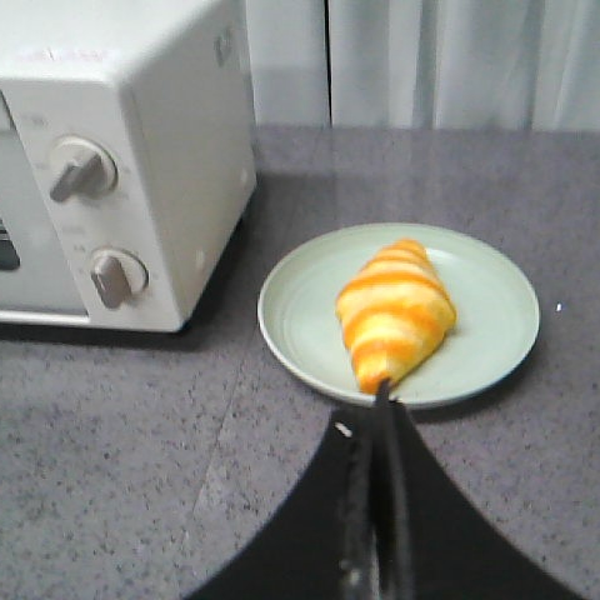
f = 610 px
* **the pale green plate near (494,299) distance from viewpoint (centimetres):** 46.1
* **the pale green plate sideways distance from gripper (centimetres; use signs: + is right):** +9.6
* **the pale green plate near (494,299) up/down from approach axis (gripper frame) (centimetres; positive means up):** -10.0
